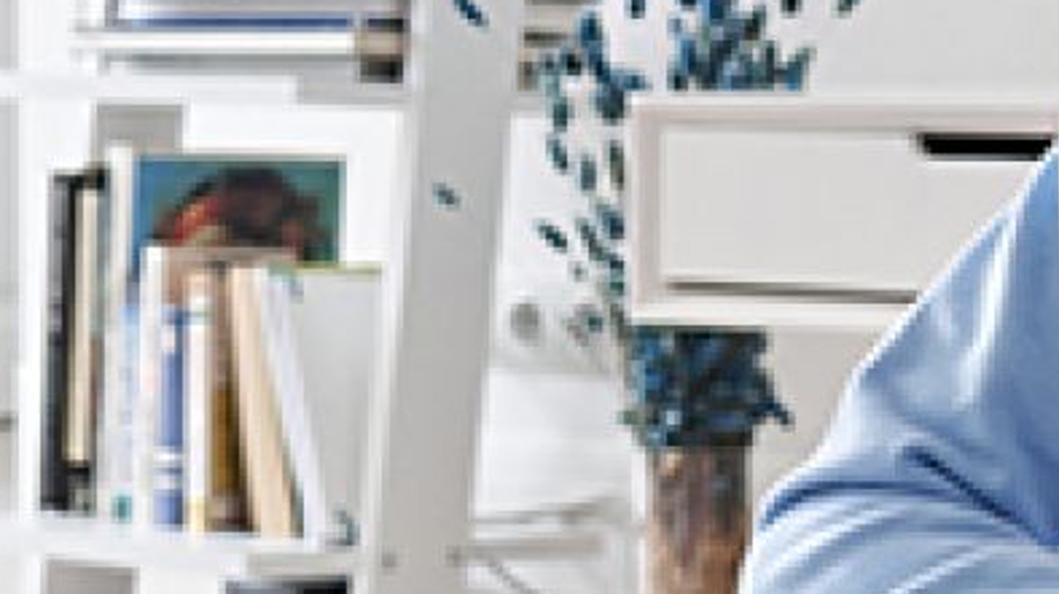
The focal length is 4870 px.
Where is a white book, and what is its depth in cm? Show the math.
Location: (146, 383)
Opposite edges: (141, 530), (154, 245)
Span in pixels = √((154 − 141)² + (530 − 245)²) = 285 px
Actual span ≈ 22.3 cm
Depth = focal length × actual span ÷ span in pixels = 4870 × 22.3 ÷ 285 = 381.1 cm
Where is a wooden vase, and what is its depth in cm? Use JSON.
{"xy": [694, 581], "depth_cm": 361.1}
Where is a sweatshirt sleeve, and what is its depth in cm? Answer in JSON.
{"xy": [1014, 479], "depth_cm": 222.1}
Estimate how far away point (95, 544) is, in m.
3.777
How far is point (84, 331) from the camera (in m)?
3.876
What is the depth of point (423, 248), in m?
3.701
